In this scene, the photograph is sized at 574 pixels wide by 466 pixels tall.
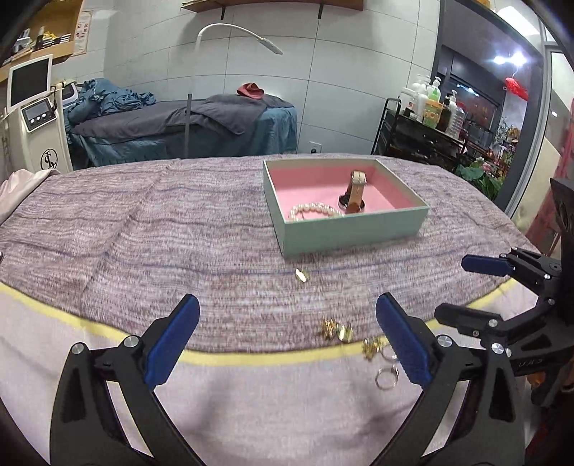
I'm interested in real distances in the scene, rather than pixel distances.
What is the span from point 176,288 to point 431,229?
341 millimetres

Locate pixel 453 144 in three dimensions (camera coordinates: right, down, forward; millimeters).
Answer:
(704, -368, 680)

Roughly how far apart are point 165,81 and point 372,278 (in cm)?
198.1

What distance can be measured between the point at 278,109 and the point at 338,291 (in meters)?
0.906

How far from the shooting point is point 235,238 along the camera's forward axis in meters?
0.250

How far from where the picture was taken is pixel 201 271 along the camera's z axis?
20.6cm

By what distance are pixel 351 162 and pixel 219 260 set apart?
10.16 inches

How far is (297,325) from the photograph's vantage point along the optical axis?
0.573 ft

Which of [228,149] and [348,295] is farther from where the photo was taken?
[228,149]

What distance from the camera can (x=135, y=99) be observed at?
3.536ft

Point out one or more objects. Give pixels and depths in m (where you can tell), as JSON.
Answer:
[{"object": "pearl bracelet", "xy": [316, 209]}, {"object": "tan-strap watch", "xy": [356, 191], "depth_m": 0.277}, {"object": "white machine", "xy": [34, 119]}, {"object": "treatment bed", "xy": [179, 132], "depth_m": 0.753}]

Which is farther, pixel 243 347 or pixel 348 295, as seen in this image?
pixel 348 295

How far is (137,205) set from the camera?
0.266m

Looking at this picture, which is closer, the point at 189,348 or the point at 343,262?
the point at 189,348

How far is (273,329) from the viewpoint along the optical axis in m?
0.170

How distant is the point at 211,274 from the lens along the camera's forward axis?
0.206 metres

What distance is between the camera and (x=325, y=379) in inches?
5.35

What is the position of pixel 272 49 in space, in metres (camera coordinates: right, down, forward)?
(-0.068, -0.876, 0.792)
